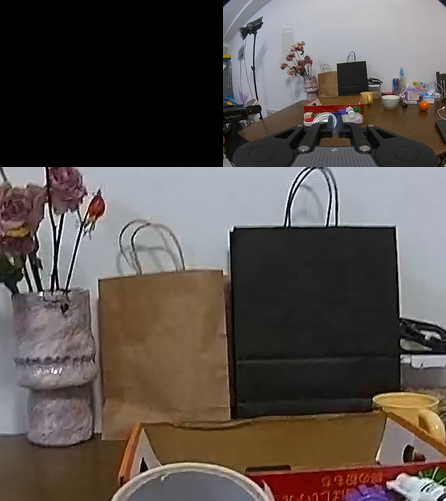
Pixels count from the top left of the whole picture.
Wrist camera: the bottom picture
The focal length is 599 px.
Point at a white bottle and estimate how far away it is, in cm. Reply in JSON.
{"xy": [429, 497], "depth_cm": 46.0}
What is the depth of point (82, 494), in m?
0.698
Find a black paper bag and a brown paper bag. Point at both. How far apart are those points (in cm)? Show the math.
Black paper bag: pixel (313, 321), depth: about 87.6 cm
Brown paper bag: pixel (165, 349), depth: about 93.6 cm
Gap across the image: about 22.6 cm
Depth gap = 93.6 - 87.6 = 6.0 cm
Distance = sqrt(gap across the image^2 + depth gap^2) = sqrt(22.6^2 + 6.0^2) = 23.4 cm
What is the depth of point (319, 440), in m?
0.776
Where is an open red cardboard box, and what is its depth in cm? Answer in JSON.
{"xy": [357, 473], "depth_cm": 53.2}
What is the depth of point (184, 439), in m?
0.768
